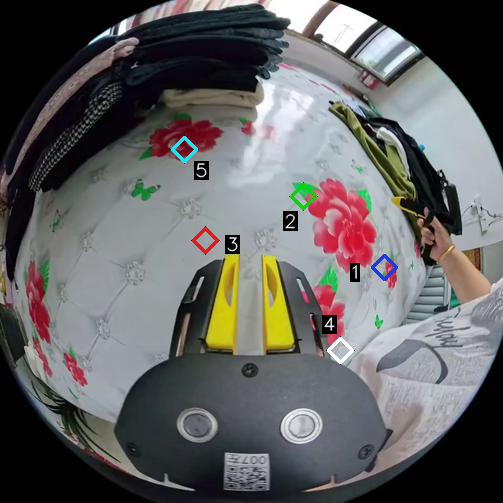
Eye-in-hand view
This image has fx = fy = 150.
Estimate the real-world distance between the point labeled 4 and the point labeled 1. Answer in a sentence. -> From the point labeled 4 to the point labeled 1 it is 8.3 in.
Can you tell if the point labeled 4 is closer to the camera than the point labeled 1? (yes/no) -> Yes
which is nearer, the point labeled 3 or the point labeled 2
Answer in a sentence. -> Out of the point labeled 3 and the point labeled 2, closest to the camera is the point labeled 3.
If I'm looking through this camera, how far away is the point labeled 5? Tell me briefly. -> The depth of the point labeled 5 is 7.8 in.
